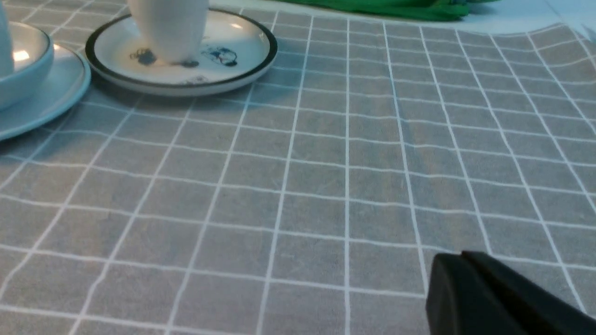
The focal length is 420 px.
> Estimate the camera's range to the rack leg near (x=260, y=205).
I'd need a view that shows the rack leg, and this one doesn't.
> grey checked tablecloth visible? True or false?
true
